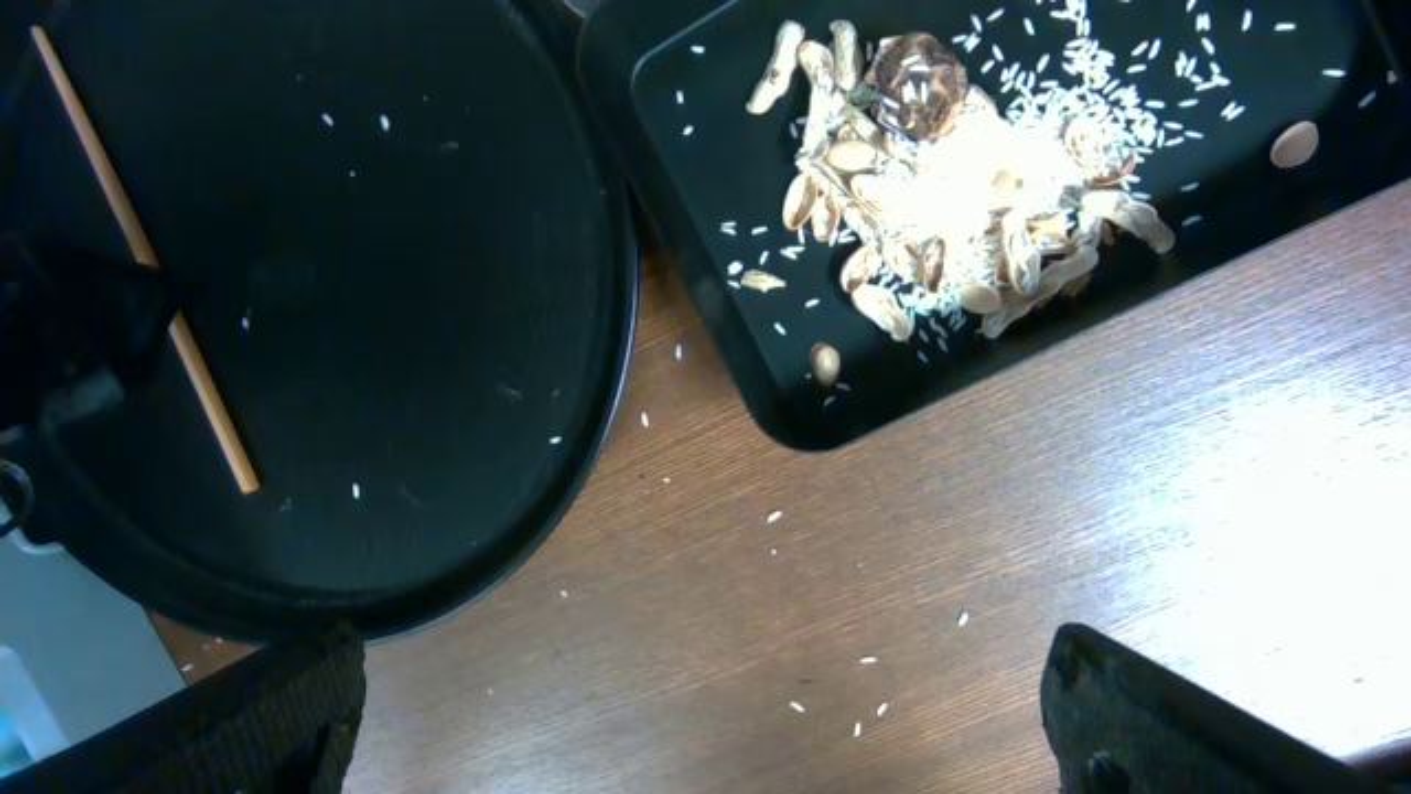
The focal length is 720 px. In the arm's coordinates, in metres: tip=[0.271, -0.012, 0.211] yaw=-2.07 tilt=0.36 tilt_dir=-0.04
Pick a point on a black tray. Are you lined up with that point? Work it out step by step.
Black tray: at (713, 177)
Spot straight below the gripper: (781, 434)
Offset right in the image ≈ -0.032 m
Offset up in the image ≈ 0.103 m
Image right, in the arm's axes = (cos(yaw), sin(yaw)) = (cos(-2.07), sin(-2.07)) = (-0.479, -0.878)
Image up, in the arm's axes = (-sin(yaw), cos(yaw)) = (0.878, -0.479)
Move = offset right × image right + offset up × image up = -0.032 × (-0.479, -0.878) + 0.103 × (0.878, -0.479) = (0.106, -0.021) m
Target = tip + move = (0.271, -0.012) + (0.106, -0.021) = (0.377, -0.033) m
Length of the move = √(0.106² + (-0.021)²) = 0.108 m
Lined up (within 0.02 m)? 0.108 ≥ 0.02, so no
